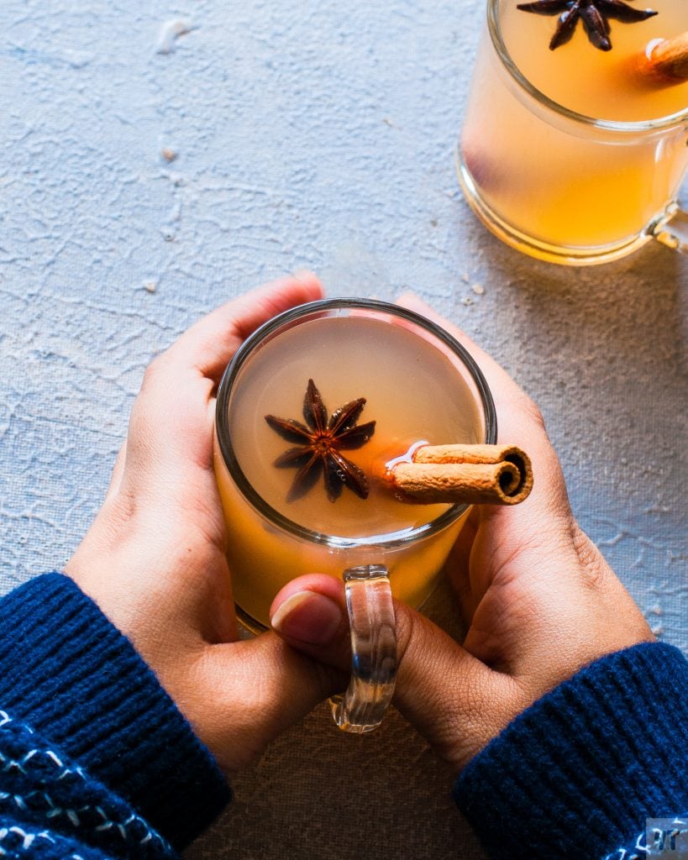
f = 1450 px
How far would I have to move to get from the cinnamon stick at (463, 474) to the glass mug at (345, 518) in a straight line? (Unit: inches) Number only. 1.9
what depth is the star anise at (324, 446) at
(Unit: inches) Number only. 16.0
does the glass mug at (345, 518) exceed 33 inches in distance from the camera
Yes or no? No.
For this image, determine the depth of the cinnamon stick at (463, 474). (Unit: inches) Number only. 14.6
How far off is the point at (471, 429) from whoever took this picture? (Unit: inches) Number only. 16.5
